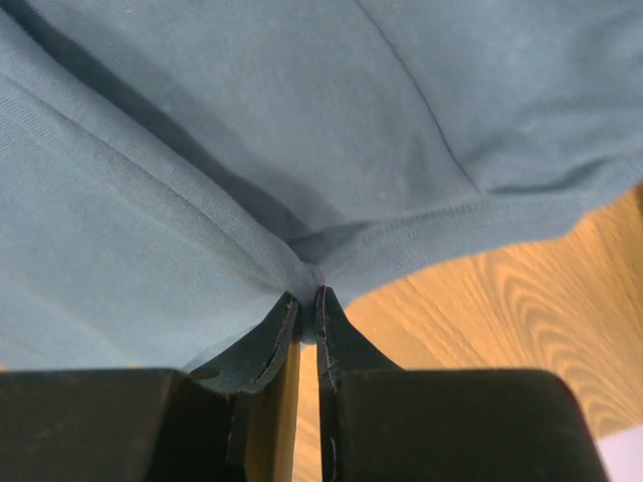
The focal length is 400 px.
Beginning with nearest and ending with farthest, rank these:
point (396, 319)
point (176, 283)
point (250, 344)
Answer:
point (250, 344)
point (176, 283)
point (396, 319)

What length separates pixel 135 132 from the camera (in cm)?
13.6

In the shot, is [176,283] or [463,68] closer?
[463,68]

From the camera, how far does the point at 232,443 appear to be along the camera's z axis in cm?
5.2

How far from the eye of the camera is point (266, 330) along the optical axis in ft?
0.329

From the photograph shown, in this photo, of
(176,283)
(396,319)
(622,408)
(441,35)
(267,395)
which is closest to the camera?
(267,395)

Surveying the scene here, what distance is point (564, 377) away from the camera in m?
0.246

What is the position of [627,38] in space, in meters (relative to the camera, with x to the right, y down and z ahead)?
(0.099, -0.067, 0.128)

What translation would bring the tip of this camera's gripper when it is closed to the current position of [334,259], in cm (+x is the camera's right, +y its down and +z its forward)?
(1.0, -1.2, 2.4)

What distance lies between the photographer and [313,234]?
0.169 m

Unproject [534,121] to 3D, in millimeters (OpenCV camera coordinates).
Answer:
(76, -44, 141)

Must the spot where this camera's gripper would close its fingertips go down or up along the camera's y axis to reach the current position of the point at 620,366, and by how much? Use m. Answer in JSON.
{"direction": "down", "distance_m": 0.056}

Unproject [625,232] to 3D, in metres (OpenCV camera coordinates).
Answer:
(0.138, -0.005, 0.180)

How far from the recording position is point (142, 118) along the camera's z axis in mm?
139

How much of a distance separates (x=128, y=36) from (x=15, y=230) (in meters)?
0.093

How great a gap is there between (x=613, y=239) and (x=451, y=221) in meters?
0.083

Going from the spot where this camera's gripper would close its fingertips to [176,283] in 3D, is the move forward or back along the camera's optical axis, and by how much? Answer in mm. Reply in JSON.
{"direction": "forward", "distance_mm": 24}

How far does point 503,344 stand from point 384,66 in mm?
169

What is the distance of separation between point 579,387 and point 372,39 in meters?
0.252

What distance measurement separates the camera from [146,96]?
0.441 ft

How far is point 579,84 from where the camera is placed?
135mm

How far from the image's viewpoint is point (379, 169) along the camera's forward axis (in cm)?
14.9

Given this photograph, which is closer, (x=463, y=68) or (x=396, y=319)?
(x=463, y=68)

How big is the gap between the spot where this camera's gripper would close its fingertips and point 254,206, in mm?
42

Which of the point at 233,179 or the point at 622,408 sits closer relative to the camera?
the point at 233,179

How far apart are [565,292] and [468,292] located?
5.1 cm

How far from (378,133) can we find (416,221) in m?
0.042
